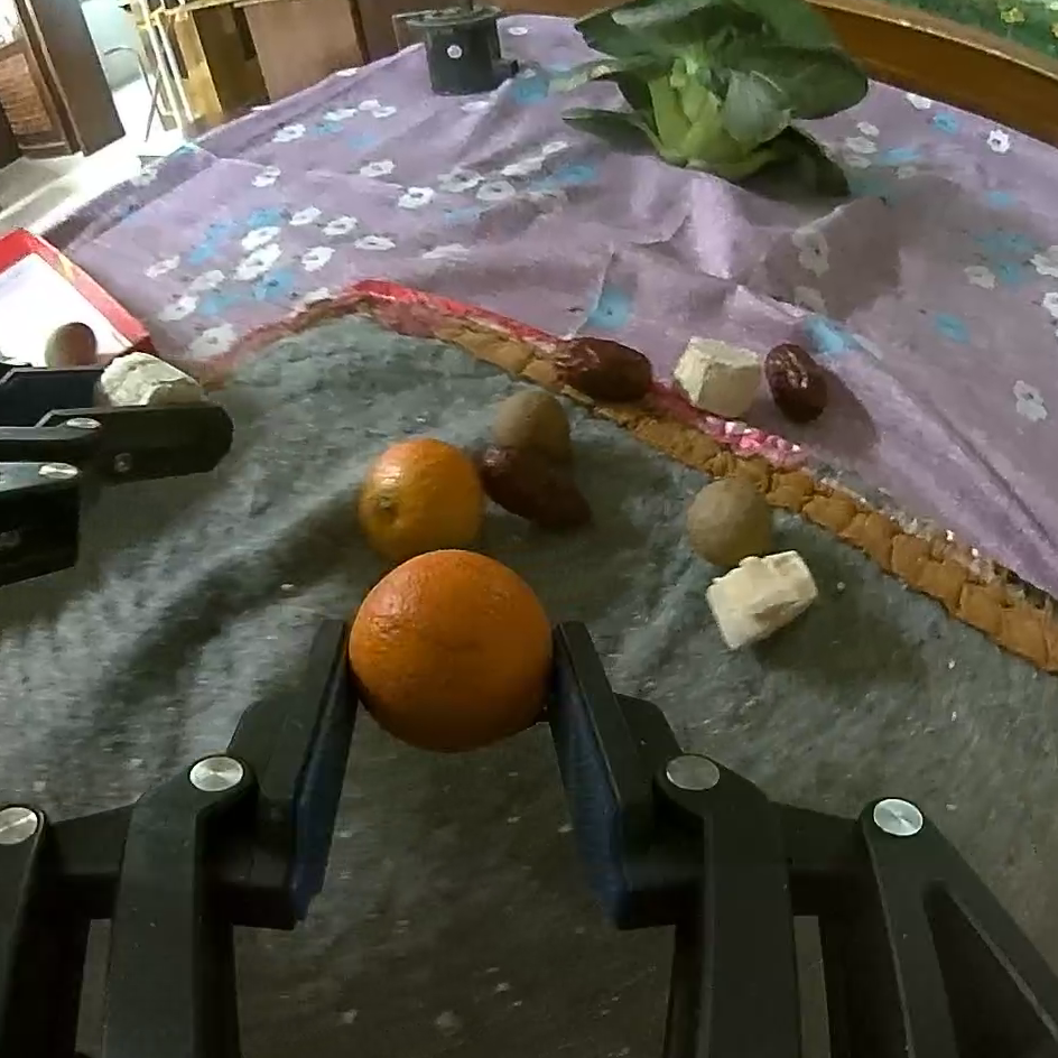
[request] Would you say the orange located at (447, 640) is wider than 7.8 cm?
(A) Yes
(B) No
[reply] (B)
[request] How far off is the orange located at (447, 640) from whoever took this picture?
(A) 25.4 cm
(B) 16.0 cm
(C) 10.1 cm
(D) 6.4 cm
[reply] (C)
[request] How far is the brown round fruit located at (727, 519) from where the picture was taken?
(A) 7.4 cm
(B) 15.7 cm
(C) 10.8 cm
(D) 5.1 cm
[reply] (B)
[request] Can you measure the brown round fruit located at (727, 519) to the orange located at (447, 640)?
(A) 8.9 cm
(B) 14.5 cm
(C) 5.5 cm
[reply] (A)
